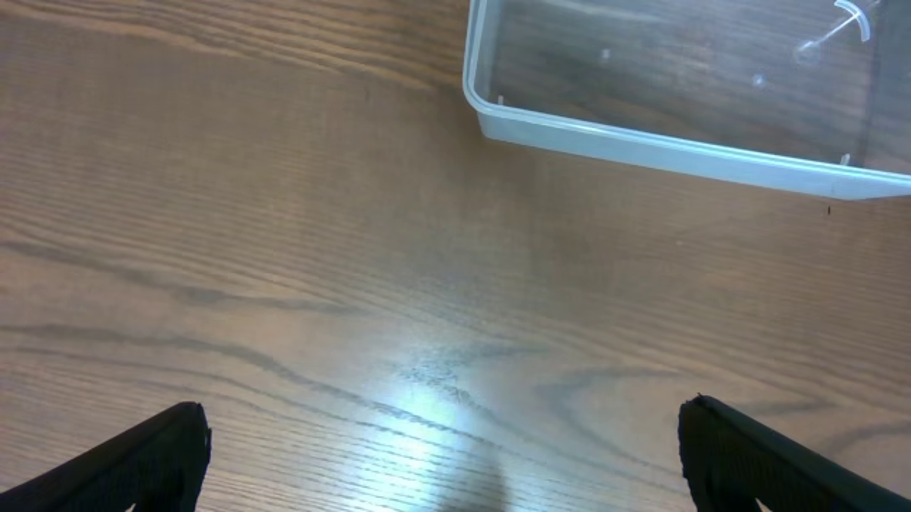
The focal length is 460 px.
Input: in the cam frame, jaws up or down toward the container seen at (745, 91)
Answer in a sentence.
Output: To be aimed dead at the container seen at (745, 91), I should move in my camera view up.
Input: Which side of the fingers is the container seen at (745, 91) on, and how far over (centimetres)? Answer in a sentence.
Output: The sideways correction needed to align the end effector with the container seen at (745, 91) is 22.6cm right.
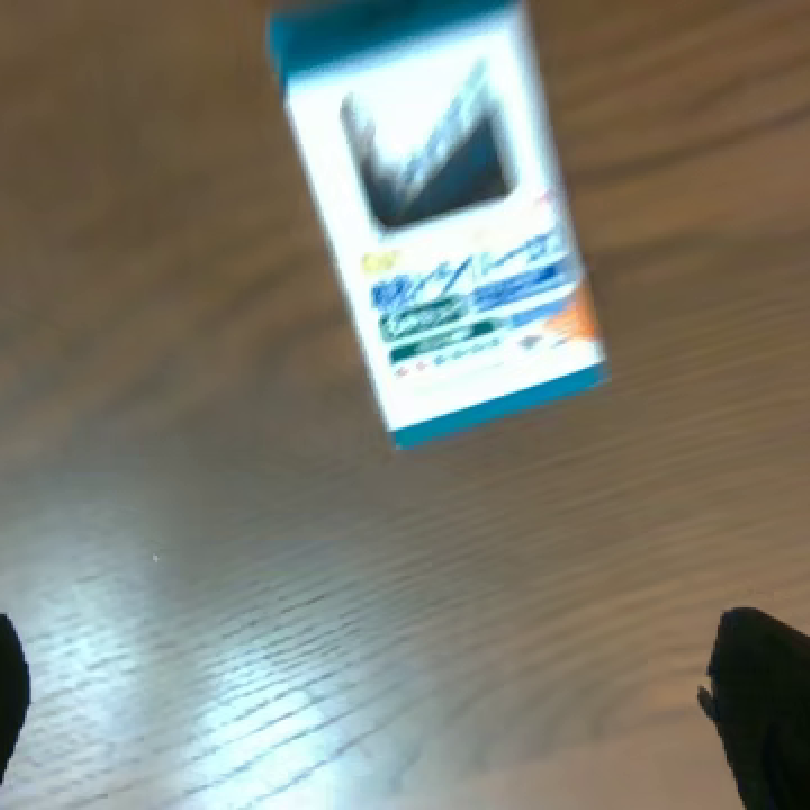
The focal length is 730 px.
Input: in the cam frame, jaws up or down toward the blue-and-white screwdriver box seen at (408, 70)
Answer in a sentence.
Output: To be aimed dead at the blue-and-white screwdriver box seen at (408, 70), I should move in my camera view up.
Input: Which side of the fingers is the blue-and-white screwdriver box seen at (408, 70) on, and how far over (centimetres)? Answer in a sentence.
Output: The sideways correction needed to align the end effector with the blue-and-white screwdriver box seen at (408, 70) is 1.6cm right.
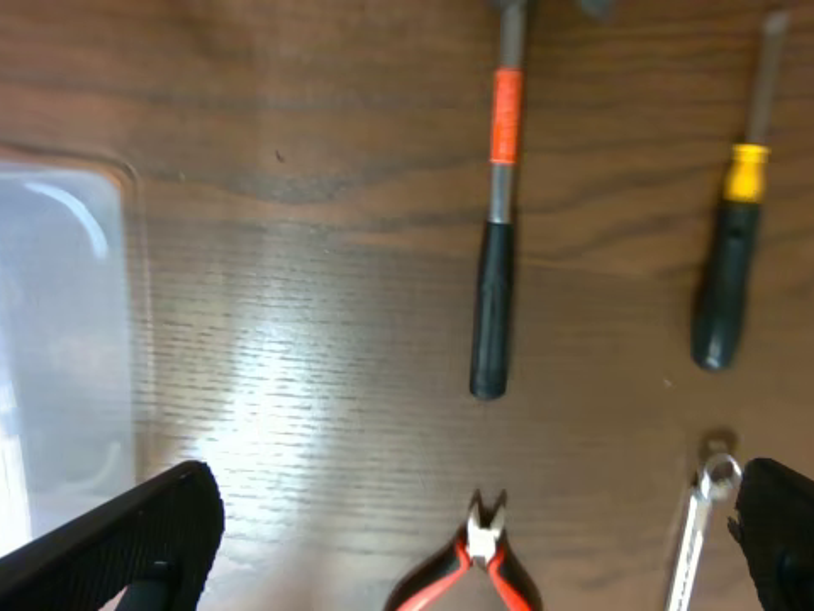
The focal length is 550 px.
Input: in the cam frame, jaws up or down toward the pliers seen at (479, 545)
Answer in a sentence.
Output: To be aimed dead at the pliers seen at (479, 545), I should move in my camera view down.
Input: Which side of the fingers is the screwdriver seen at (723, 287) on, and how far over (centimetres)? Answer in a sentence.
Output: The sideways correction needed to align the end effector with the screwdriver seen at (723, 287) is 10.9cm right.
